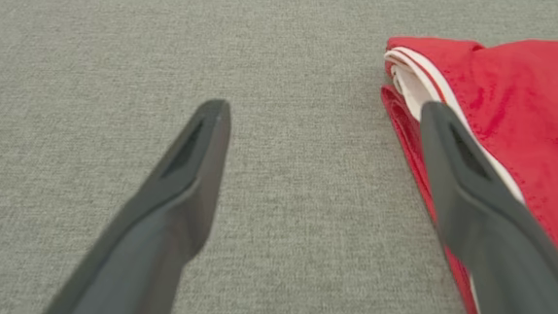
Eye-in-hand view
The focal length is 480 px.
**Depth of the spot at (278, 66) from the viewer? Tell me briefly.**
It's 26.8cm away.

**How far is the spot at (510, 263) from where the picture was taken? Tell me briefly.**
7.1cm or so.

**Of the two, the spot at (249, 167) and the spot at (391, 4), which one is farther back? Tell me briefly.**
Probably the spot at (391, 4).

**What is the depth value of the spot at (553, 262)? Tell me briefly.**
Somewhere near 6.8cm.

